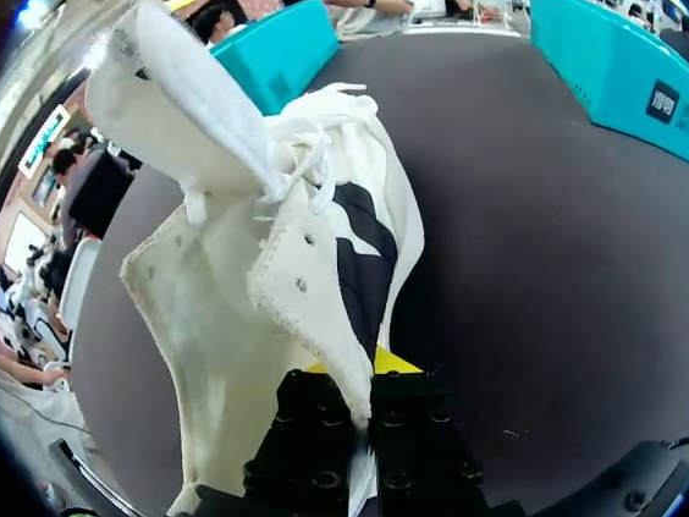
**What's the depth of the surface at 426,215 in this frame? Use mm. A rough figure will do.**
184

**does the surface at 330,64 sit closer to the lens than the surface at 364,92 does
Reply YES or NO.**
NO

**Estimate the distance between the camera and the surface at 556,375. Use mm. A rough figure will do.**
105

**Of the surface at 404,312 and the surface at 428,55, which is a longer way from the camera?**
surface at 428,55

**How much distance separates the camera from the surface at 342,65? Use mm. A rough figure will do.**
362

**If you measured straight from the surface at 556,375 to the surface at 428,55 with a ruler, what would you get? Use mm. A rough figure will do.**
447

